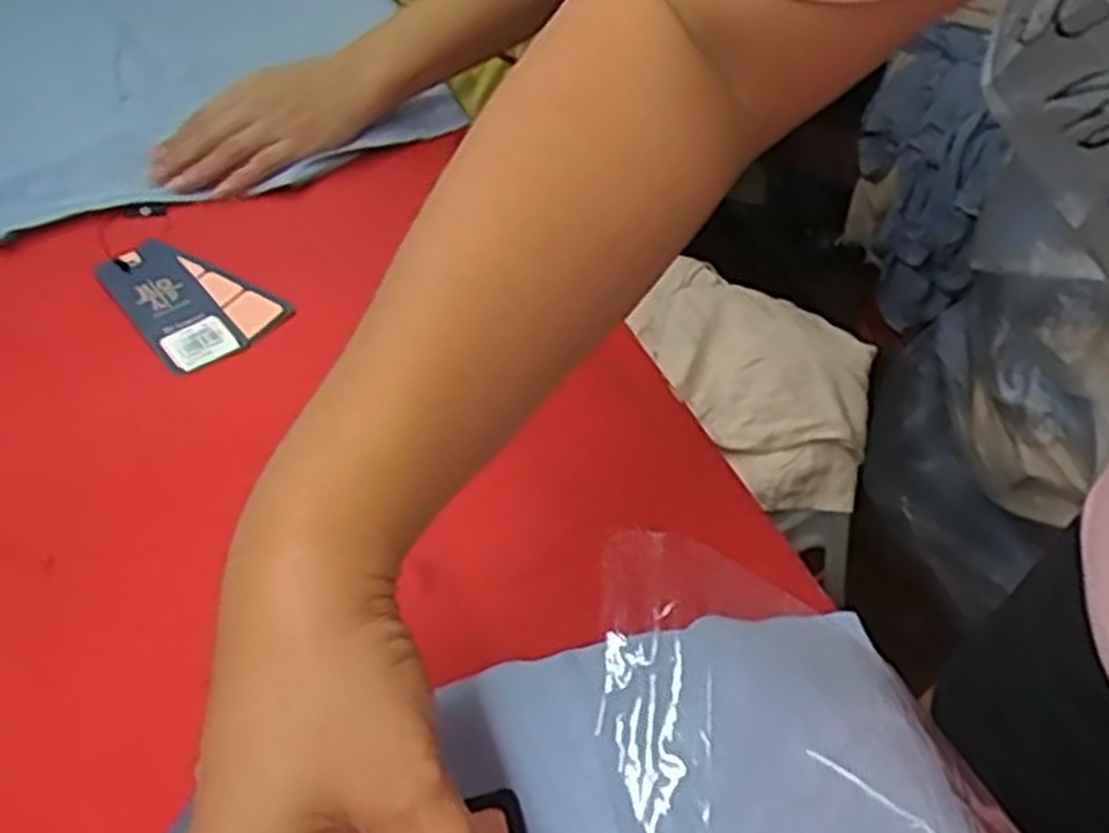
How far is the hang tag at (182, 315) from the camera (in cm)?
57.8
